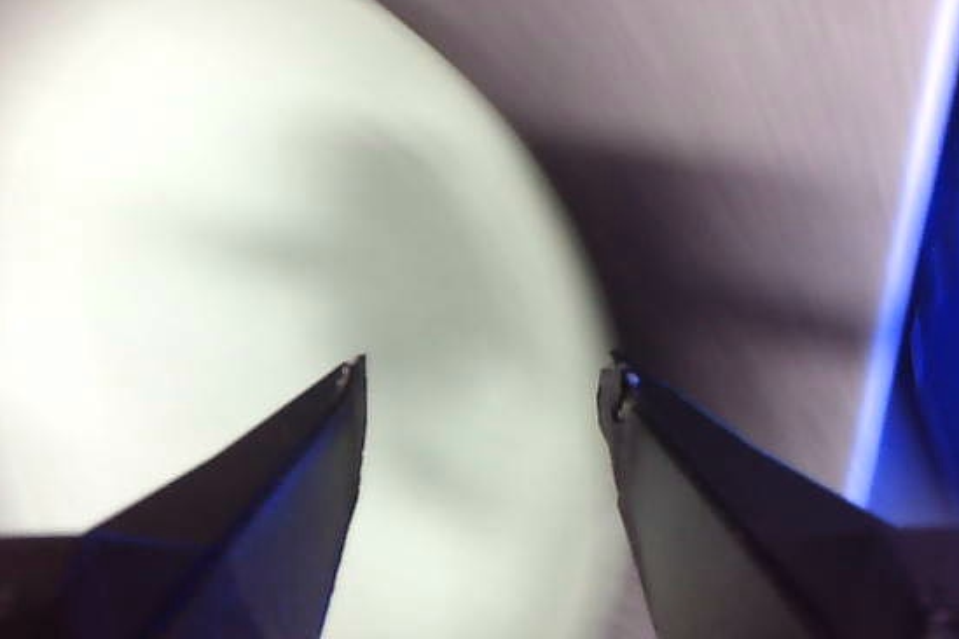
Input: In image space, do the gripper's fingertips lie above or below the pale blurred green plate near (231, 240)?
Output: below
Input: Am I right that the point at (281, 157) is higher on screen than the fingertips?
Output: yes
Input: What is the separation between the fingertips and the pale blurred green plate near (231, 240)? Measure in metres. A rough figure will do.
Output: 0.12
